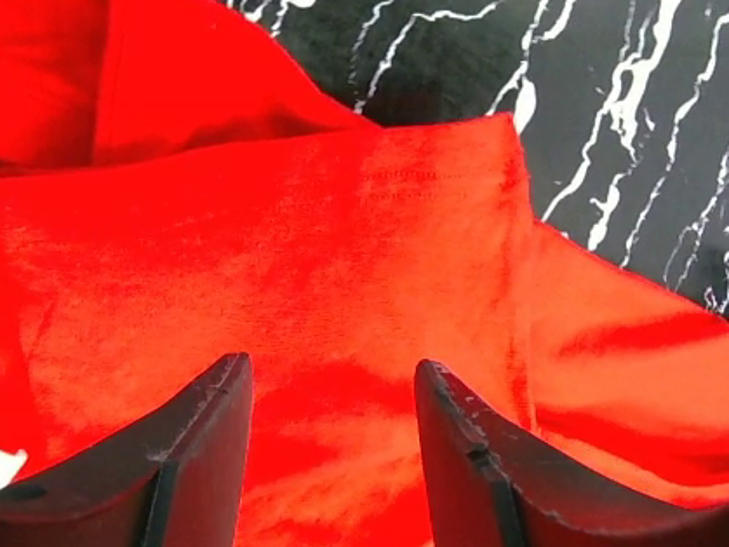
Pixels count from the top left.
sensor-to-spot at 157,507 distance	7.8 cm
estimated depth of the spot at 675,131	30.3 cm
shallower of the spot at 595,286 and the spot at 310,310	the spot at 310,310
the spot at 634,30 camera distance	27.1 cm
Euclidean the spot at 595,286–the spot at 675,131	7.7 cm
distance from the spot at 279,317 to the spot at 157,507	13.9 cm
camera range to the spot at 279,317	21.6 cm
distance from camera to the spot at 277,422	23.2 cm
